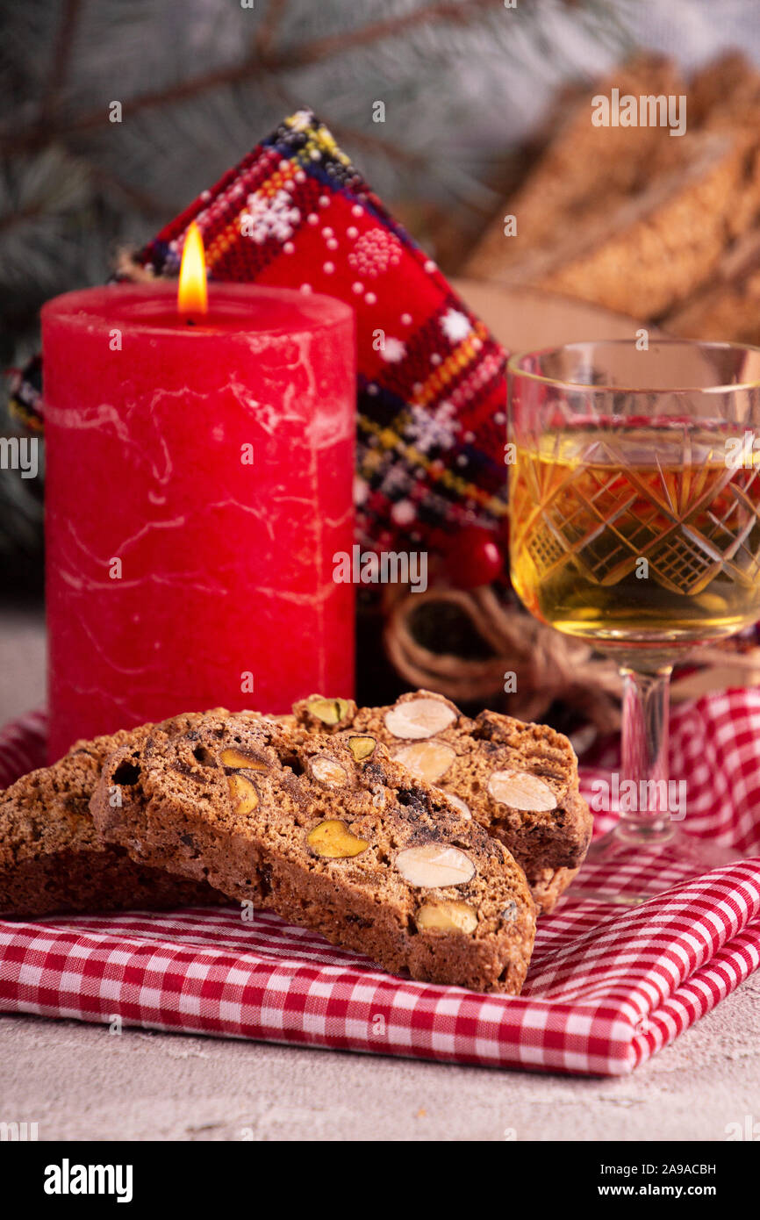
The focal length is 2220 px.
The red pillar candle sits 49.3 cm from the camera.
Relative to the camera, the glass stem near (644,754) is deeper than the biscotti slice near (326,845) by 7.3 cm.
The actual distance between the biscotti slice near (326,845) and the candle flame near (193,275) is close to 13.7 cm.
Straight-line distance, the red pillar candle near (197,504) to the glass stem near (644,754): 12.0 cm.
